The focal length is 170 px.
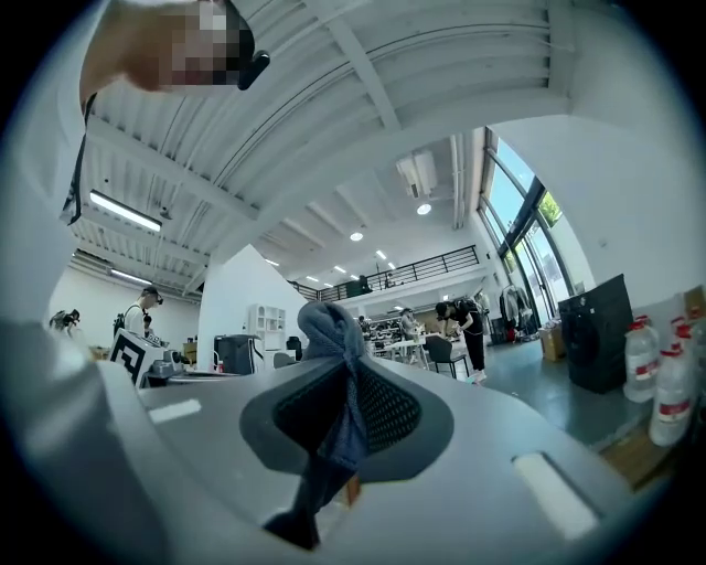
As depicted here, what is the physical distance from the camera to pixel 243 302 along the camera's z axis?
10.985ft

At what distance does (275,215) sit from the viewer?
1.869 m

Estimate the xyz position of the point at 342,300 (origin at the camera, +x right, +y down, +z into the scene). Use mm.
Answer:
(-557, 1176, 7896)

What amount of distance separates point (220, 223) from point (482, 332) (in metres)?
4.281

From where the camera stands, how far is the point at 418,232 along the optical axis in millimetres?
6929

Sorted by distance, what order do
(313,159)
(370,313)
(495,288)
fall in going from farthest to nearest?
(370,313) > (495,288) > (313,159)

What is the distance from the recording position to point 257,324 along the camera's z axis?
3.675 meters

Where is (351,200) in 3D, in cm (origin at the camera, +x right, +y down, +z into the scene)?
(-11.1, -299.9, 624.9)

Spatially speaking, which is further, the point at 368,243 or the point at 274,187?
the point at 368,243

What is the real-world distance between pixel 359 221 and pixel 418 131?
6583 mm

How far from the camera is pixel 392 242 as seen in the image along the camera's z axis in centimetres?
747.6

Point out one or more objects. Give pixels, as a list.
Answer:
- cloth (332,333)

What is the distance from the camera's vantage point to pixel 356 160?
1.377m

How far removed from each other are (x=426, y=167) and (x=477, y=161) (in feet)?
4.778

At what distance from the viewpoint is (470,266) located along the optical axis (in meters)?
5.439

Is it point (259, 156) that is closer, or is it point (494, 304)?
point (259, 156)

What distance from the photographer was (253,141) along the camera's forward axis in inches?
46.07

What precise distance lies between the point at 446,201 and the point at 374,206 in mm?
3014
